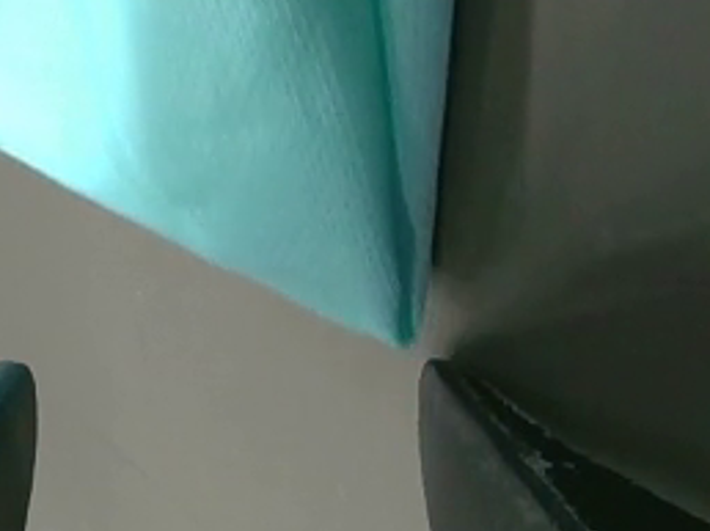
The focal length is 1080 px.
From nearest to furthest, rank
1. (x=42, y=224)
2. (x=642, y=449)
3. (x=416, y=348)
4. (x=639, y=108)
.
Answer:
(x=639, y=108) < (x=642, y=449) < (x=416, y=348) < (x=42, y=224)

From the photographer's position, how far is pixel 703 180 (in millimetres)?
108

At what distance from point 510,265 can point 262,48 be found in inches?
1.58

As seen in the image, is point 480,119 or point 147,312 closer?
point 480,119

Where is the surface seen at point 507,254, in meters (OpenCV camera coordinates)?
(0.018, -0.001, 0.132)

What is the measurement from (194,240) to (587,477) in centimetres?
6.7

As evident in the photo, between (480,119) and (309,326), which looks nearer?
(480,119)

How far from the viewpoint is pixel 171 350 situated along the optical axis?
215mm

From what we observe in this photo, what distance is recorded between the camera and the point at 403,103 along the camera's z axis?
0.123 m

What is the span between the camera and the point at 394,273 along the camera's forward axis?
136 mm

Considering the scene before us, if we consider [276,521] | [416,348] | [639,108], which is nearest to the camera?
[639,108]

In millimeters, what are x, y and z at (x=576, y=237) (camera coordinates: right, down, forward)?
(24, -3, 123)

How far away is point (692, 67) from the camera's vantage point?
10.3 centimetres

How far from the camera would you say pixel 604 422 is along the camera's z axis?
13.3 cm

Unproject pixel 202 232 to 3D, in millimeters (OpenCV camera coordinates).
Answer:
(-21, -5, 146)

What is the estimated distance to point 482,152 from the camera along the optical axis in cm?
12.8

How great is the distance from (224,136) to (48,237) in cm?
11.9

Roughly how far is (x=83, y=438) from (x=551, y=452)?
0.190 m

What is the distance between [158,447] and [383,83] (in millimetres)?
142

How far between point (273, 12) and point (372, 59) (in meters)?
0.012

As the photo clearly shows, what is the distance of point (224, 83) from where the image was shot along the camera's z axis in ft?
0.408

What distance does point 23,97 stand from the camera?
15.7cm
